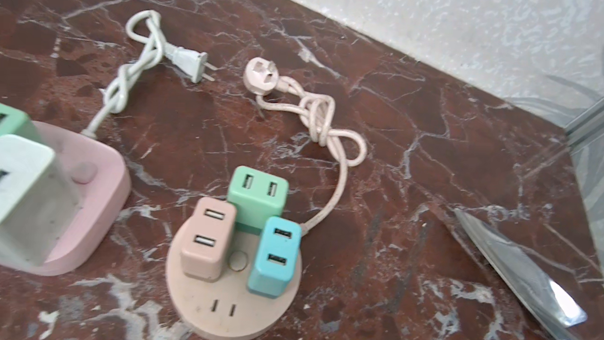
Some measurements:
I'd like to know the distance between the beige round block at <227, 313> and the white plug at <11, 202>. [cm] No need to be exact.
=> The distance is about 14 centimeters.
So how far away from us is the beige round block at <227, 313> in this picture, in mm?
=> 224 millimeters.
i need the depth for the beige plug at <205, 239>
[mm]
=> 201 millimeters.
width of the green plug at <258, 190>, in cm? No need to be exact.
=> Somewhere near 4 centimeters.
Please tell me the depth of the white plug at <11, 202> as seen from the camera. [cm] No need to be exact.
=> It's 17 centimeters away.
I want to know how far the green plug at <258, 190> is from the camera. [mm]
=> That's 224 millimeters.
